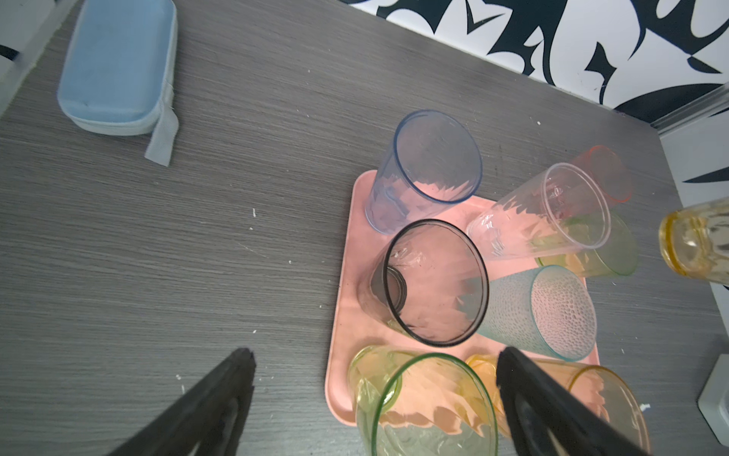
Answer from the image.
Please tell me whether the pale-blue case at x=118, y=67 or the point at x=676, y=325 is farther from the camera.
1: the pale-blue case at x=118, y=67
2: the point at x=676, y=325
2
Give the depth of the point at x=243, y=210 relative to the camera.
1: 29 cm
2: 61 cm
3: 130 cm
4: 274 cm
1
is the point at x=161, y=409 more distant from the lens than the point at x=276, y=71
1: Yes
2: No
2
